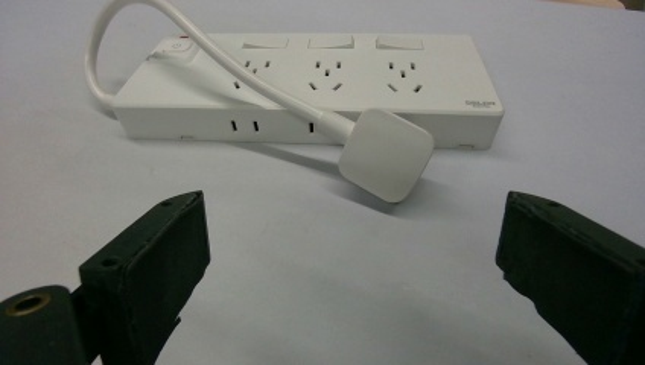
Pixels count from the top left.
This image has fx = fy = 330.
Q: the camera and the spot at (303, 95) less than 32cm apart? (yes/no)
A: Yes
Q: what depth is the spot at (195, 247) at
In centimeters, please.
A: 8.3
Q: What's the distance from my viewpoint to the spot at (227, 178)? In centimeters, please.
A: 17.4
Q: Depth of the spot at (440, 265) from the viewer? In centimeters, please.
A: 13.8
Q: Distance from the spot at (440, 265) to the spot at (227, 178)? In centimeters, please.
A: 11.2
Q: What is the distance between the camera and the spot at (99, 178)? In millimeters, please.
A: 178
